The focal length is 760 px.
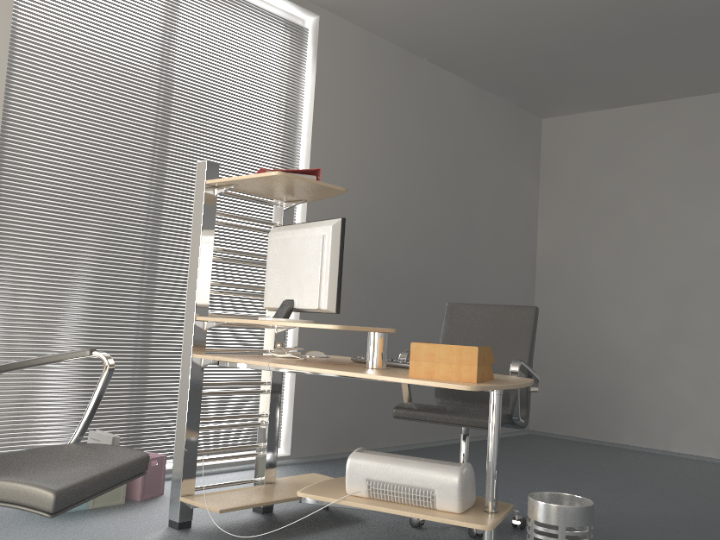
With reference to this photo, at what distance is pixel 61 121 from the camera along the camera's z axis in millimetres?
3760

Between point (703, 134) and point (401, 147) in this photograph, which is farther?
point (703, 134)

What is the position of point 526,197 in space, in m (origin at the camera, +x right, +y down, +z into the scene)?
(1.55, -0.67, 7.16)

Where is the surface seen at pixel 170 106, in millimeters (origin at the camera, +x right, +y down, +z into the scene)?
(-1065, -917, 4258)

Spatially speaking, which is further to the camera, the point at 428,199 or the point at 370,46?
the point at 428,199

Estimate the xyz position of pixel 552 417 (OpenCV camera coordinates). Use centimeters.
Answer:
(176, 134, 704)

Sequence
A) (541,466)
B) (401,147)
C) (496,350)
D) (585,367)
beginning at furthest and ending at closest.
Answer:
(585,367), (401,147), (541,466), (496,350)

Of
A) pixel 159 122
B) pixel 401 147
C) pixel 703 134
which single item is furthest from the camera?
pixel 703 134

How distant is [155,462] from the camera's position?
376 cm

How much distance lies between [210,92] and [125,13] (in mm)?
657

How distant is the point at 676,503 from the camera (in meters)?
4.41

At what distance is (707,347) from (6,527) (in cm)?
530

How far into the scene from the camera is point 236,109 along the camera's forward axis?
181 inches

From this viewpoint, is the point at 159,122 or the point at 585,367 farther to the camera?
the point at 585,367

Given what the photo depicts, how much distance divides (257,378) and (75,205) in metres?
1.56

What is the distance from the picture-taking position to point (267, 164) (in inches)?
189

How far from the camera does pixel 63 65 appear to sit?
3.77 metres

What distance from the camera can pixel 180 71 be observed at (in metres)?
4.31

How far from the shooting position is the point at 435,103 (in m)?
6.06

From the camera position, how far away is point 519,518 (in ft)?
11.7

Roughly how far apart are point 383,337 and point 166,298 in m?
1.74

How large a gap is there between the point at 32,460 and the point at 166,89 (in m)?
2.93

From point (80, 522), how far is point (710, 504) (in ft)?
11.3
